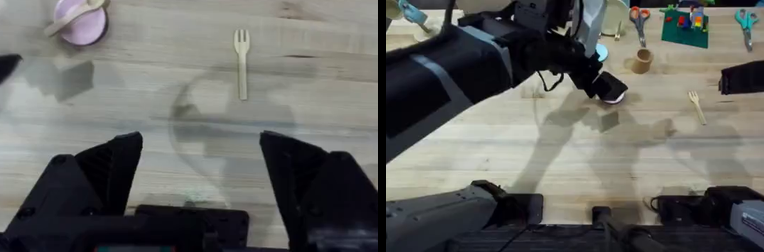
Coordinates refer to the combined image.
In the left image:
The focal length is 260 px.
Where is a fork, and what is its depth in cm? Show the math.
Location: (242, 62)
Endpoints: (242, 29), (242, 99)
Apparent size = 99 - 29 = 70 px
Actual size ~ 11.3 cm
Distance from the camera = focal length * actual size / apparent size = 260 * 11.3 / 70 = 42.0 cm
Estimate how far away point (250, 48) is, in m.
0.425
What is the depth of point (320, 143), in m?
0.452
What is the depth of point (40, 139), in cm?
44.0
